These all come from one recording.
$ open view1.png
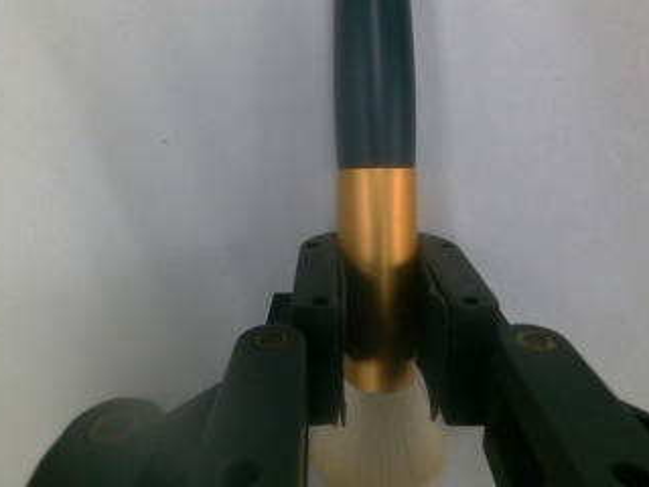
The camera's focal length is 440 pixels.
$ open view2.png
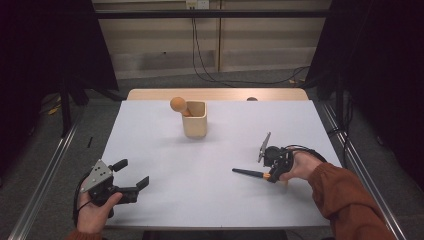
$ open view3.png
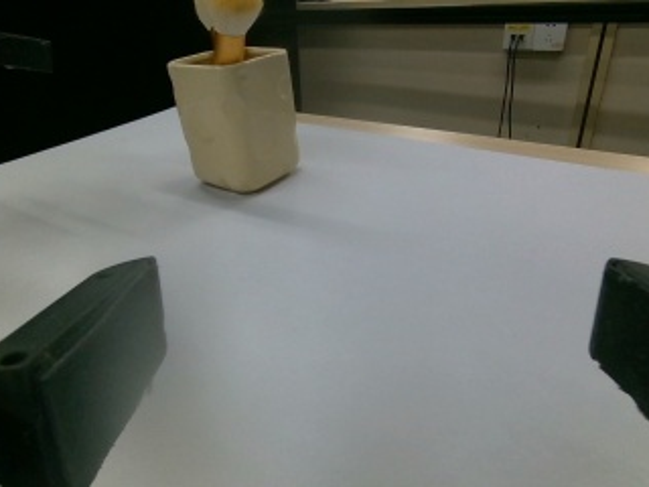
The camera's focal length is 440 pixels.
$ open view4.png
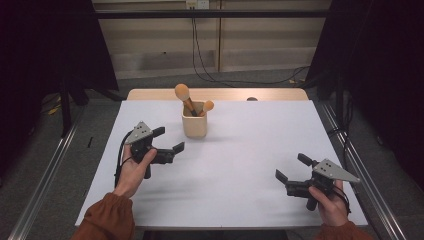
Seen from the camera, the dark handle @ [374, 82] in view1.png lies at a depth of 7.3 centimeters.
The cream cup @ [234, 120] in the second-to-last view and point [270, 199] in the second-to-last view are 7.0 centimeters apart.
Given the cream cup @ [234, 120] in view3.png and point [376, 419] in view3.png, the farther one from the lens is the cream cup @ [234, 120] in view3.png.
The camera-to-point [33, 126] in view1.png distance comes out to 10.7 centimeters.
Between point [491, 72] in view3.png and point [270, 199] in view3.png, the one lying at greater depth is point [491, 72] in view3.png.
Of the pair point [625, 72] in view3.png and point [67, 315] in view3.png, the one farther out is point [625, 72] in view3.png.
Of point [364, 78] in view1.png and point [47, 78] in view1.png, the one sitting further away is point [47, 78] in view1.png.
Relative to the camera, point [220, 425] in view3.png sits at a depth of 19.0 centimeters.
